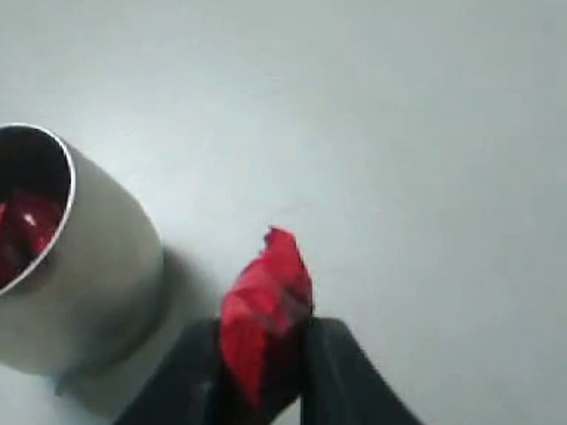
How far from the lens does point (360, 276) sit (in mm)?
264

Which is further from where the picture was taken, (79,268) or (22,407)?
(22,407)

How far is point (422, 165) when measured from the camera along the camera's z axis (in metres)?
0.277

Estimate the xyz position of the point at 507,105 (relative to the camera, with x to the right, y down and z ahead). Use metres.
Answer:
(0.085, -0.041, 0.278)

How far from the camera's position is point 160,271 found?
274mm

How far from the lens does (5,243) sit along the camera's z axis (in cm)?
25.2

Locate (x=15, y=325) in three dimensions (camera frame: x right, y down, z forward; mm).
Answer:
(-81, 34, 223)

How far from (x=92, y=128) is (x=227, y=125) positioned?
7.0cm

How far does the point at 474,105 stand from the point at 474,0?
0.054 m

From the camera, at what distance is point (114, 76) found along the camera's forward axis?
0.352 m

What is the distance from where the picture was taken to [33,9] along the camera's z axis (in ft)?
1.304

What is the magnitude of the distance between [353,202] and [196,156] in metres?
0.075

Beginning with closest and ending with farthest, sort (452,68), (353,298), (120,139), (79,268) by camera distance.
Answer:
(79,268), (353,298), (452,68), (120,139)

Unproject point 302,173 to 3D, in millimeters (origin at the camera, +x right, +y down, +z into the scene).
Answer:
(8, -16, 292)

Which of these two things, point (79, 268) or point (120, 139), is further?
point (120, 139)

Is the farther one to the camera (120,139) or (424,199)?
(120,139)

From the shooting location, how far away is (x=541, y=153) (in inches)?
10.44

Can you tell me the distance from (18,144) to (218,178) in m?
0.084

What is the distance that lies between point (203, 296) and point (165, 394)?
190 millimetres

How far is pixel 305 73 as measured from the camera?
316 mm

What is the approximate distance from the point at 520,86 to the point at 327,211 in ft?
0.288

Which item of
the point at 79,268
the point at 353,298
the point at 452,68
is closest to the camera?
the point at 79,268

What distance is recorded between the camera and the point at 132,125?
0.333 metres
